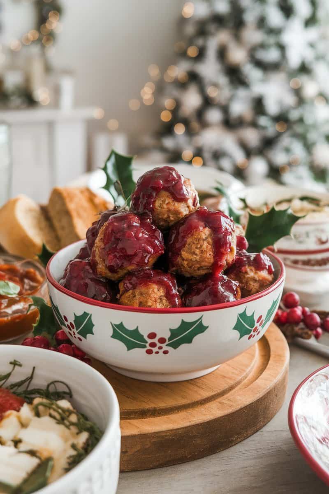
Query: From the camera's point of view, is the holly leaf sprig at pixel (119, 178) or the meatball at pixel (202, 243) farther away?
Result: The holly leaf sprig
Query: How much jaw opening does the baguette slice at pixel (74, 212) require? Round it. Say it as you would aloud.
Result: Five centimetres
Query: Pick the farther one: the baguette slice at pixel (74, 212) or the round wooden trivet.
Result: The baguette slice
Query: Does the meatball at pixel (202, 243) fit in 3 centimetres of space side to side?
Result: No
